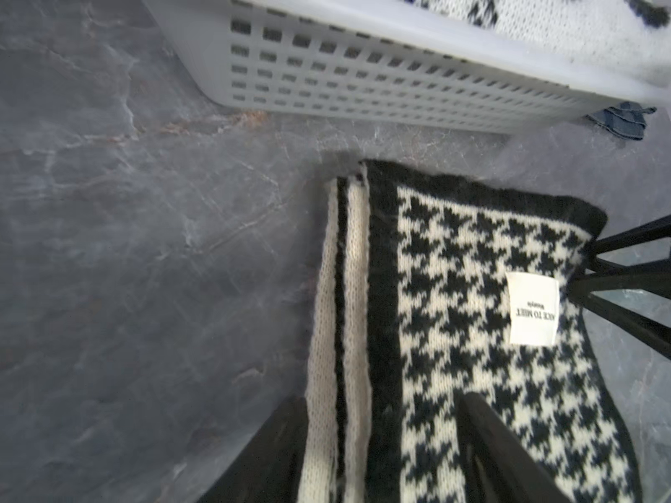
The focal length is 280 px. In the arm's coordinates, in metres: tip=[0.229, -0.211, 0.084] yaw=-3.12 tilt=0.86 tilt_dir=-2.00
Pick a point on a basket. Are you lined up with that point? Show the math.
Basket: pixel (376, 60)
Going straight down, the gripper lands at: (339, 388)
Error right in the image ≈ -0.003 m
Error up in the image ≈ 0.131 m
Image right, in the arm's axes = (cos(yaw), sin(yaw)) = (cos(-3.12), sin(-3.12)) = (-1.000, -0.022)
Image up, in the arm's axes = (-sin(yaw), cos(yaw)) = (0.022, -1.000)
Move = error right · image right + error up · image up = -0.003 · (-1.000, -0.022) + 0.131 · (0.022, -1.000) = (0.006, -0.131) m
New position = tip + move = (0.229, -0.211) + (0.006, -0.131) = (0.235, -0.342) m
Distance to move = √(0.006² + (-0.131)²) = 0.131 m
Lined up (within 0.02 m)? 0.131 ≥ 0.02, so no
